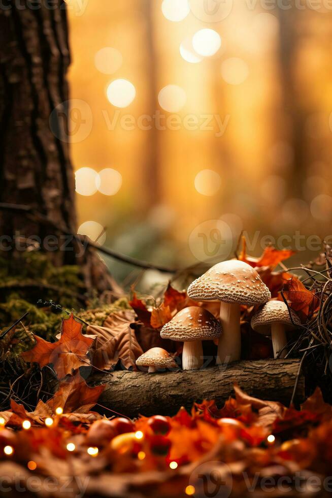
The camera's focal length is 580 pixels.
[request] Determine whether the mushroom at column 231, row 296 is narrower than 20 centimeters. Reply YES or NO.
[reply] YES.
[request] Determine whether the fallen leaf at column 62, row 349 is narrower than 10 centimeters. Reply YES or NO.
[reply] YES.
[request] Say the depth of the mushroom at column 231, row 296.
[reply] 63.9 centimeters.
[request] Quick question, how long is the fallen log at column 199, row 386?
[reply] 23.3 centimeters.
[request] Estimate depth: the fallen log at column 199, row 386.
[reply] 66.6 centimeters.
